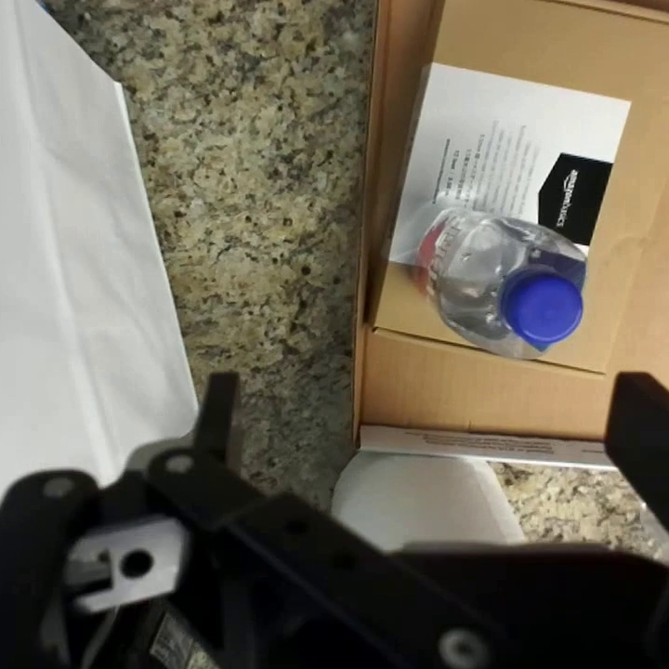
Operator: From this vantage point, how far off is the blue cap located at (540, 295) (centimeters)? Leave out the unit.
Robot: 27.8
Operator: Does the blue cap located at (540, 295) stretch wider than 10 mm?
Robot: Yes
